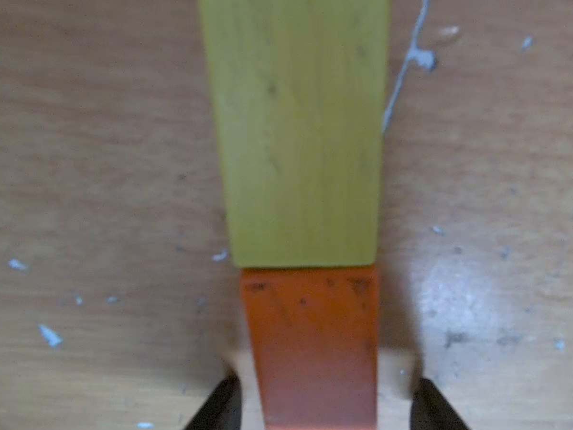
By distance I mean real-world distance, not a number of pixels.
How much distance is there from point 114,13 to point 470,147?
0.073 metres

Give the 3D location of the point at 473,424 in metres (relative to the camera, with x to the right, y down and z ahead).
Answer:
(0.060, 0.063, 0.097)

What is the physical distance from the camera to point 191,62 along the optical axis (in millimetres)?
64

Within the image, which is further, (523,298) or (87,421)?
(87,421)

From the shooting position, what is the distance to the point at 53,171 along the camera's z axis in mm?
75

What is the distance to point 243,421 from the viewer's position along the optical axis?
0.102 metres

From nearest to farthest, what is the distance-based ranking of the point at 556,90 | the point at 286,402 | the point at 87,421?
1. the point at 556,90
2. the point at 286,402
3. the point at 87,421

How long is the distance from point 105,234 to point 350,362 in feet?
0.209

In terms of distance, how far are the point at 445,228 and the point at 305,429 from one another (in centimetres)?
6.1

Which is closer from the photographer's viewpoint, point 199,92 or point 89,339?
point 199,92

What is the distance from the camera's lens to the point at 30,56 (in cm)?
6.6

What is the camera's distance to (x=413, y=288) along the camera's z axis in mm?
79

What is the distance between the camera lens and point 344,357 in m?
0.074

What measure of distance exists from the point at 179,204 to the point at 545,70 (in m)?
0.080

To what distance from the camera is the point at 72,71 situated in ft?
0.218

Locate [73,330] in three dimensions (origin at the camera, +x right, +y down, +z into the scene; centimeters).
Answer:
(-5.5, 2.8, 9.1)

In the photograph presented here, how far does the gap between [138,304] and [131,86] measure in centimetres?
5.0

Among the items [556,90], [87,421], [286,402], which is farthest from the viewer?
[87,421]

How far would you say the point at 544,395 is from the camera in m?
0.090

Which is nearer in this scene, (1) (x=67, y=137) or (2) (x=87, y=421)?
(1) (x=67, y=137)

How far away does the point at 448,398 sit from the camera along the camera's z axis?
0.305ft

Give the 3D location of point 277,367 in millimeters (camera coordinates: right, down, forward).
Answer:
(-2, 34, 77)

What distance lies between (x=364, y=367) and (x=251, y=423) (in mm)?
47
